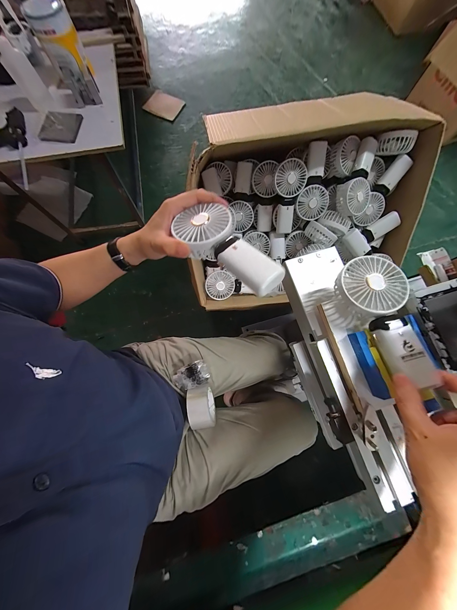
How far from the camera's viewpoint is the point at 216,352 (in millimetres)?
527

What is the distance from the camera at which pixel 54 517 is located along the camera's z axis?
0.155 m

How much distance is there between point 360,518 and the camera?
457mm

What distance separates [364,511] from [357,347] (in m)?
0.442

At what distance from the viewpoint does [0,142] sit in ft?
1.805

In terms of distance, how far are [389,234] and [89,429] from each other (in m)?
0.813

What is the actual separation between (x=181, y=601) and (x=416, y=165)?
1127mm

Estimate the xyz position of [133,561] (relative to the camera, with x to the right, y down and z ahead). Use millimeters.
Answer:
(-99, 266, 217)

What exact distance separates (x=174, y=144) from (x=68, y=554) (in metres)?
1.845

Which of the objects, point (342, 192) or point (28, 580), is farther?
point (342, 192)

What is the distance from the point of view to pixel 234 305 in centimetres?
62.2

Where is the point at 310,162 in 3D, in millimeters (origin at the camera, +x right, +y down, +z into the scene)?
(221, -384, 562)

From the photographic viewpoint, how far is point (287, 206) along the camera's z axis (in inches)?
23.27

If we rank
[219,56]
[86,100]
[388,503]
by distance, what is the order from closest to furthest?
[388,503]
[86,100]
[219,56]

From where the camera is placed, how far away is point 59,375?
0.216 metres

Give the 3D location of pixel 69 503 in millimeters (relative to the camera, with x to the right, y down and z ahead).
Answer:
(-129, 161, 170)

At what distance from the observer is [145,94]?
1385 mm

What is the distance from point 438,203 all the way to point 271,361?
1791 mm

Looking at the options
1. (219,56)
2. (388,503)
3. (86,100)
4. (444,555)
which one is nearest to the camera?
(444,555)

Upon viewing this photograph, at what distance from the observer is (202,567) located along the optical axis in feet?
1.468

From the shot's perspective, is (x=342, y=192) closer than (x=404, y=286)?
No

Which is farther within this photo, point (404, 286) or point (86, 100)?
point (86, 100)

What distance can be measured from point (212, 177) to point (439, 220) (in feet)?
5.475
